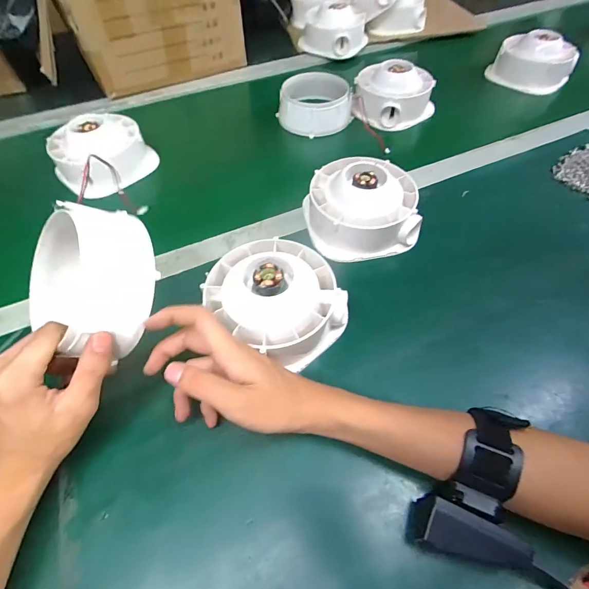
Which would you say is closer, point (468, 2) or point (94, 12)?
point (94, 12)

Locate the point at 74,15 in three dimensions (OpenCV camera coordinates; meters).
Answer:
(-0.341, -0.433, 0.529)

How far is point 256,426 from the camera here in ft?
0.811

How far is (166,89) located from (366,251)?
0.544 m

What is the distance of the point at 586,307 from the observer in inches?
15.27

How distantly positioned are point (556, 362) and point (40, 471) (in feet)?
1.608

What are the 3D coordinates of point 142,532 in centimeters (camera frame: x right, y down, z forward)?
(-11.6, 18.2, 26.1)

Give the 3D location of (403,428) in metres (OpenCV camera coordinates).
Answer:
(0.079, 0.097, 0.248)

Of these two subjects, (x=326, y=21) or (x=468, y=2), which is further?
(x=468, y=2)

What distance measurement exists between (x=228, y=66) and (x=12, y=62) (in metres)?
0.390

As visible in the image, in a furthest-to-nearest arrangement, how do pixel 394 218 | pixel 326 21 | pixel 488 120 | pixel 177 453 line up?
pixel 488 120
pixel 326 21
pixel 394 218
pixel 177 453

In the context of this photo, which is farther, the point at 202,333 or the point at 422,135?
the point at 422,135

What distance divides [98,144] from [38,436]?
1.345ft

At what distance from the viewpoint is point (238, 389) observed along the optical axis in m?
0.247

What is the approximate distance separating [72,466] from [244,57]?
2.450 feet

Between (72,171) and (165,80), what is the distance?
0.292 meters

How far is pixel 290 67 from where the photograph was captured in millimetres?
714

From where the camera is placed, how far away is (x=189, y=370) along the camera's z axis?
0.815 feet

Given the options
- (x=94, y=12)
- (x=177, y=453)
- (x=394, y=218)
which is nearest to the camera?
(x=177, y=453)

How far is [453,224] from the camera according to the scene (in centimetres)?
46.9

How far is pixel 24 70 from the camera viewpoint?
25.12 inches

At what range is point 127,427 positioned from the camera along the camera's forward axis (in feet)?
1.011

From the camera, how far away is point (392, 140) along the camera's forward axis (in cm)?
59.7
